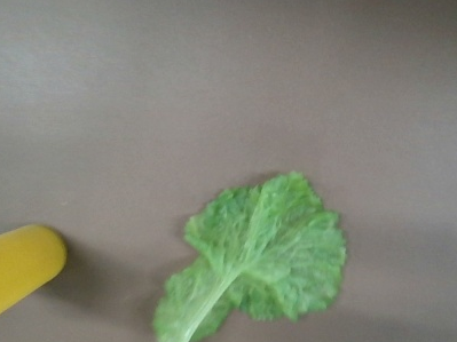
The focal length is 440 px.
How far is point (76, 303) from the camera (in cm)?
36.1
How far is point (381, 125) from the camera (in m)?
0.338
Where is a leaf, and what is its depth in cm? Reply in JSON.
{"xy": [254, 263], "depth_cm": 33.1}
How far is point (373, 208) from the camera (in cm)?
34.7
